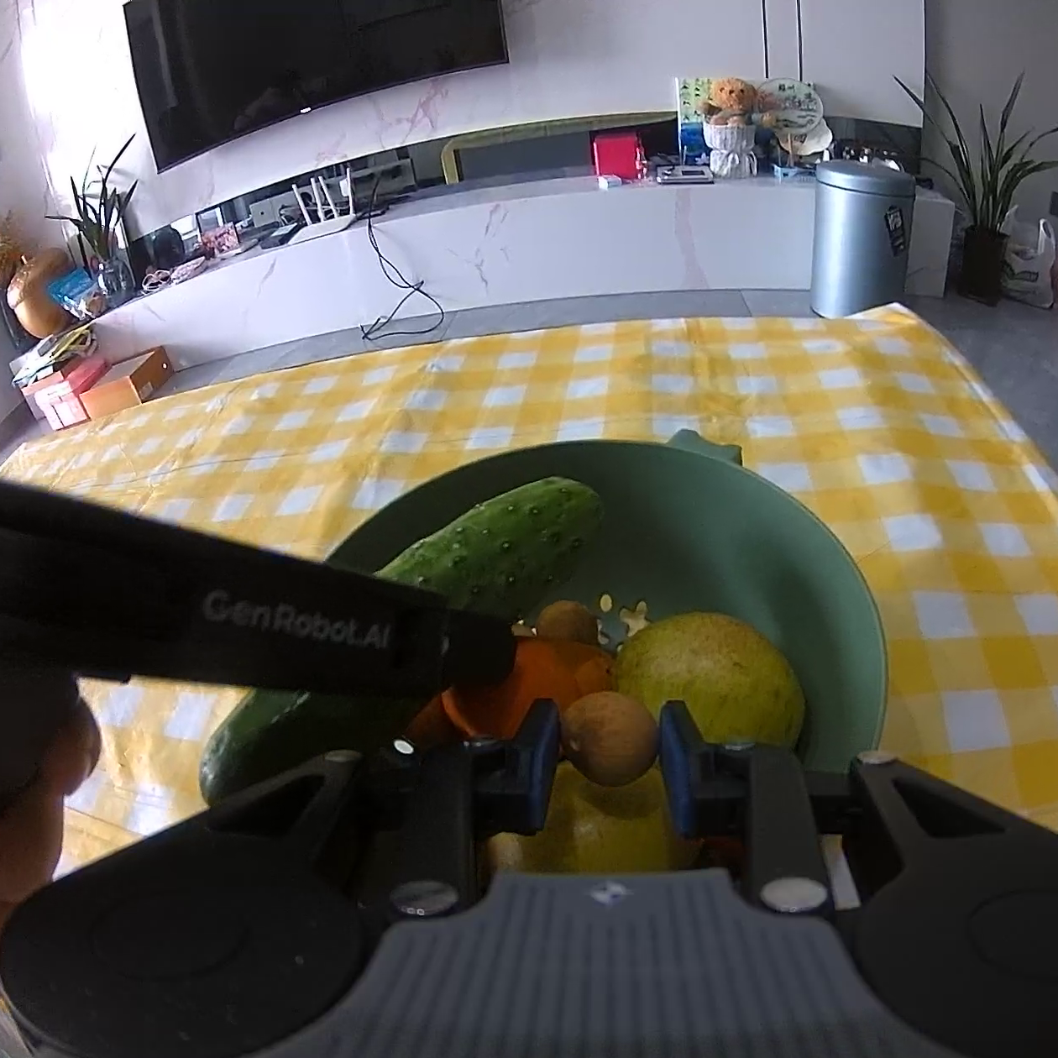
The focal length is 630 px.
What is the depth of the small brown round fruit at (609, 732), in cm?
14.6
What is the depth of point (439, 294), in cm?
160.2
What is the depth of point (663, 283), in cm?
158.7
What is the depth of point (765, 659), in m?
0.200
